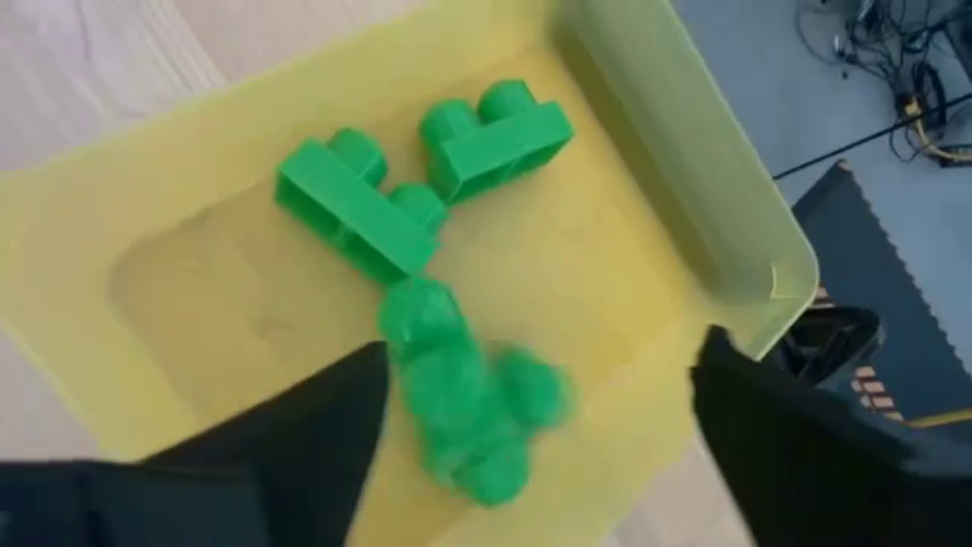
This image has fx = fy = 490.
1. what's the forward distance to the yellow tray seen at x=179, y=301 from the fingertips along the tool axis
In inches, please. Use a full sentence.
Counting only the direction the gripper points, the yellow tray seen at x=179, y=301 is ahead of the jaw tips by 2.6 in.
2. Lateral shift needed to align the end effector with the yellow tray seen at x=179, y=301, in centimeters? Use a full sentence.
The side offset from the fingertips to the yellow tray seen at x=179, y=301 works out to 12.3 cm left.
